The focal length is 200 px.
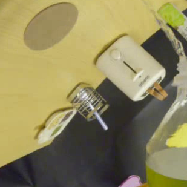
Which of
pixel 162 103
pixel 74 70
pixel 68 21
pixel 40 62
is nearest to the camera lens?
pixel 68 21

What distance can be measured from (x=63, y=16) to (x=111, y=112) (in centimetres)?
56.8

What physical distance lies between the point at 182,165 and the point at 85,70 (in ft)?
1.94

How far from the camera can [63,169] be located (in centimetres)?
95.1

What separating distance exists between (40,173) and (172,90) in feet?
2.86

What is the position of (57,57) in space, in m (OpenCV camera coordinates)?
(-0.103, -0.102, 0.495)

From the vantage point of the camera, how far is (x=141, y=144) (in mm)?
815

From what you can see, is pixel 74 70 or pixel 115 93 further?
pixel 115 93

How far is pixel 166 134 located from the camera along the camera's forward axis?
0.310ft

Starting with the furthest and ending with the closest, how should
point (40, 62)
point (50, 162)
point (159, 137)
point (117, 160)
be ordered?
point (50, 162)
point (117, 160)
point (40, 62)
point (159, 137)

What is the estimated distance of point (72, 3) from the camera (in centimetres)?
35.0

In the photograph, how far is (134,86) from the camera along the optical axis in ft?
1.64

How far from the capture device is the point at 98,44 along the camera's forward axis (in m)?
0.57

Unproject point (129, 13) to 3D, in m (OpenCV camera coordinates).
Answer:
(0.078, -0.258, 0.512)

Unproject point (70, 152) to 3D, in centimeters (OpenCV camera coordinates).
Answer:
(-13.7, 31.3, 93.0)

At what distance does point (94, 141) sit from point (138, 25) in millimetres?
587

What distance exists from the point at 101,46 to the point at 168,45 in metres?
0.32

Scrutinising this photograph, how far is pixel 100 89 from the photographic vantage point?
85.3 centimetres

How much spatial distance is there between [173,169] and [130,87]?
1.415 feet

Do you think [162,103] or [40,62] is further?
[162,103]

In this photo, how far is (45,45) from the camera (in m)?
0.42

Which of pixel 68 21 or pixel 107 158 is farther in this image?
pixel 107 158

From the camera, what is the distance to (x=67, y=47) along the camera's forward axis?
487 millimetres
